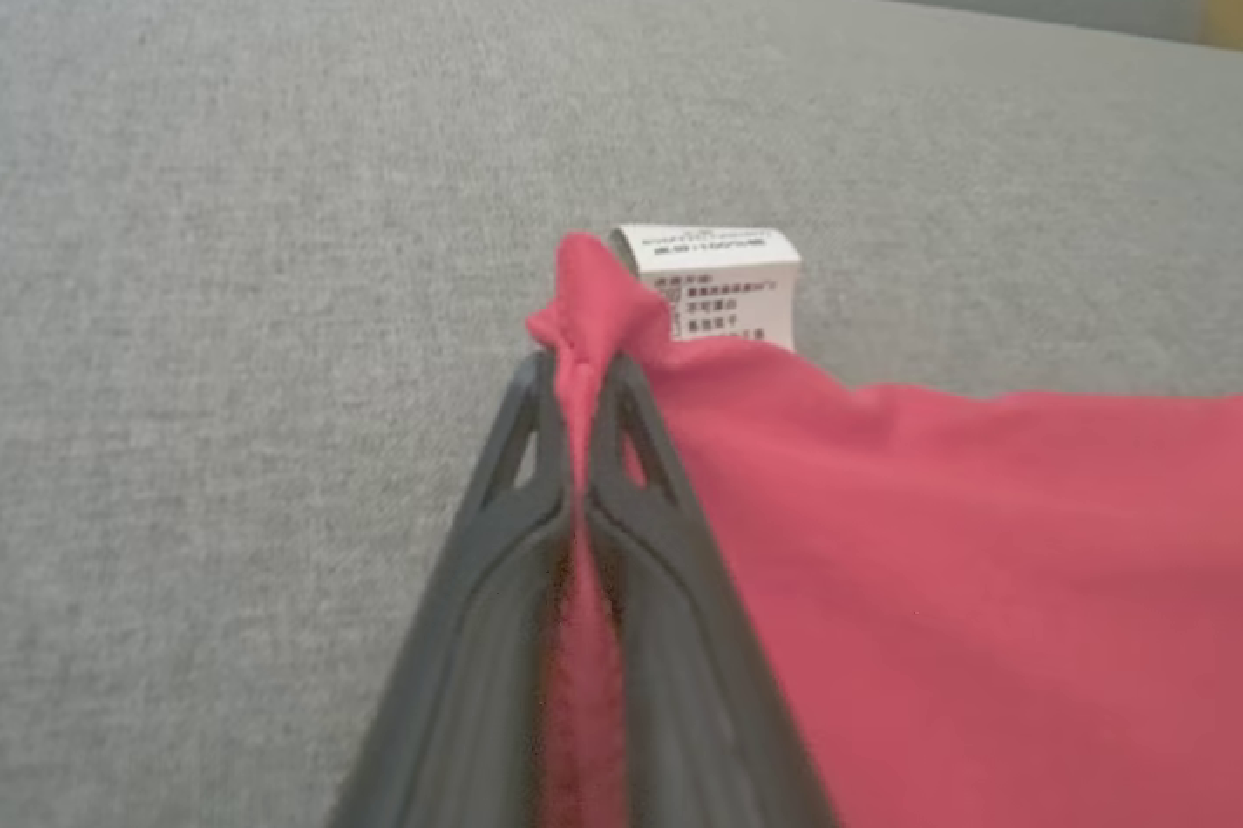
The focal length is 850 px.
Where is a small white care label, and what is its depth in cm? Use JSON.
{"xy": [717, 281], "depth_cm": 13.7}
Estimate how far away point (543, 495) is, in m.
0.08
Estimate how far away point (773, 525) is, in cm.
11.9
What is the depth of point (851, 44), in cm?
24.8
